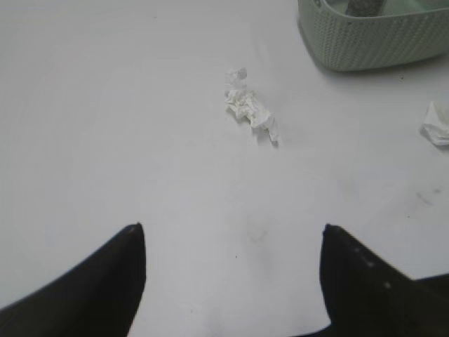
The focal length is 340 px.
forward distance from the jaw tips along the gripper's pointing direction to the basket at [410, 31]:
29.0 cm
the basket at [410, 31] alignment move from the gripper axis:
right by 19.1 cm, up by 6.8 cm
